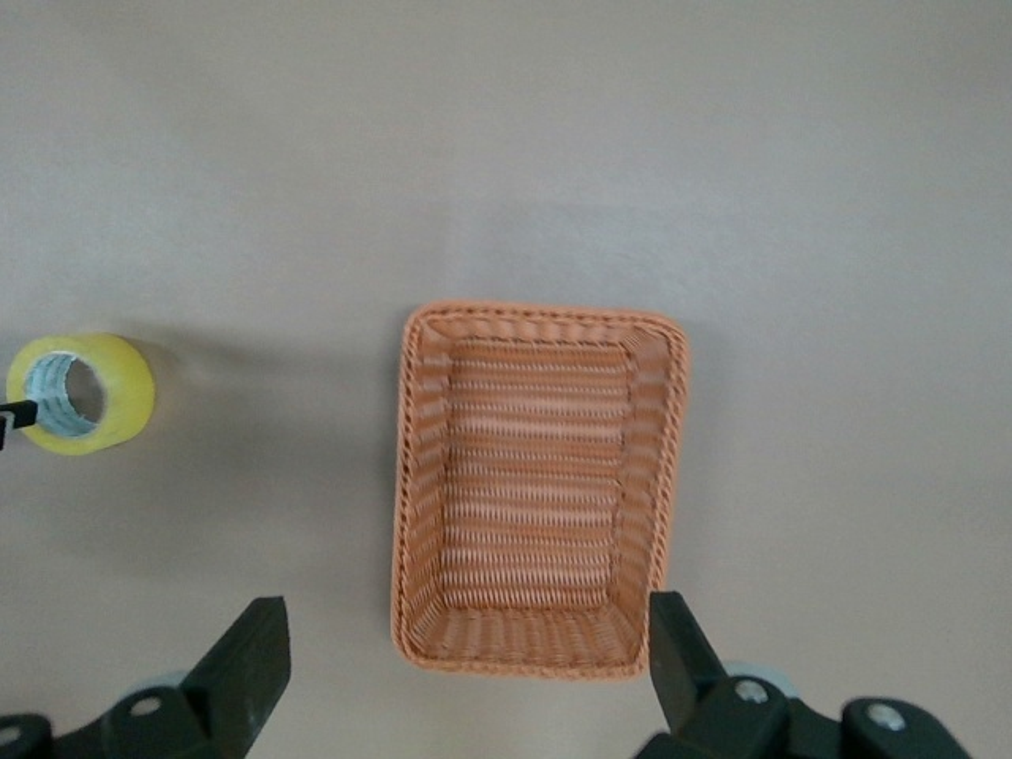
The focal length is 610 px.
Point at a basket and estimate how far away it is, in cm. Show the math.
Position in the image: (543, 410)
Opposite edges: (526, 675), (548, 307)
Apparent size = √((548 - 526)² + (675 - 307)²) = 369 px
Actual size ≈ 33.5 cm
Depth = focal length × actual size / apparent size = 610 × 33.5 / 369 = 55.4 cm
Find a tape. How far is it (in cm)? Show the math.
Position in the image: (37, 378)
Opposite edges: (76, 336), (85, 453)
Apparent size = √((85 - 76)² + (453 - 336)²) = 117 px
Actual size ≈ 10.6 cm
Depth = focal length × actual size / apparent size = 610 × 10.6 / 117 = 55.3 cm
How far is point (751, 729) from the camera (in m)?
0.094
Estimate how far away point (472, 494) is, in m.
0.592
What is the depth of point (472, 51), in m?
0.536
